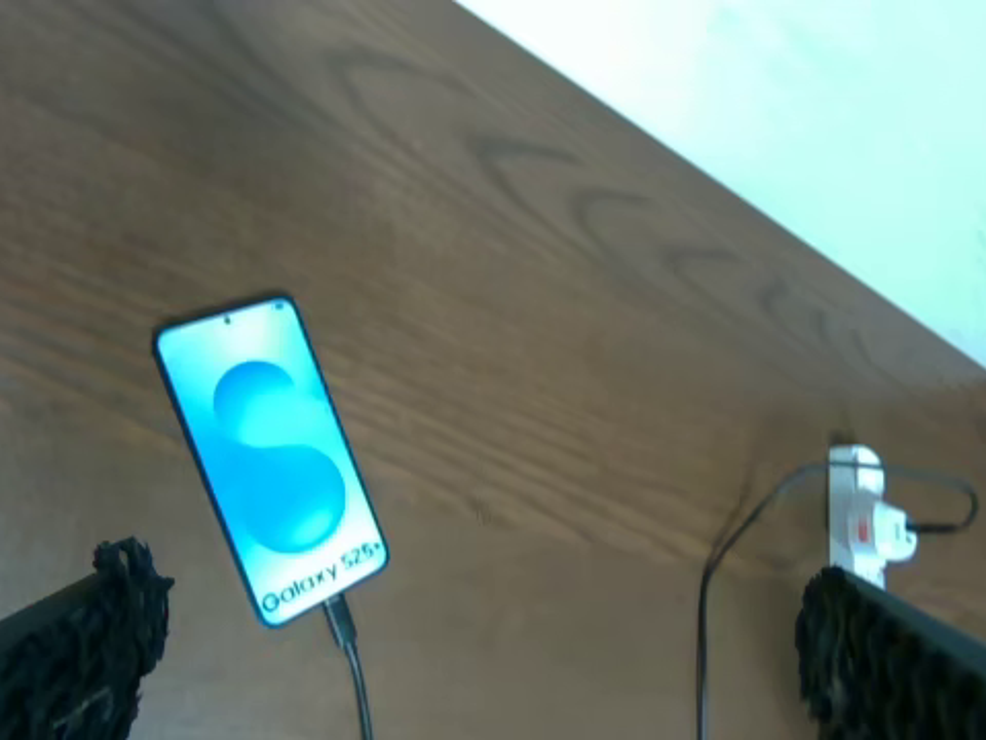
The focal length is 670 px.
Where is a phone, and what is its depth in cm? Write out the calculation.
Location: (237, 360)
Opposite edges: (217, 310), (326, 596)
Size in the image = sqrt((326 - 217)^2 + (596 - 310)^2) = 306 px
Real size: about 15.6 cm
Depth = focal length * real size / size in the image = 670 * 15.6 / 306 = 34.2 cm
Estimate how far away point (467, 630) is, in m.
0.395
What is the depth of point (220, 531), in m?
0.327
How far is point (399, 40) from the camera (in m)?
0.439
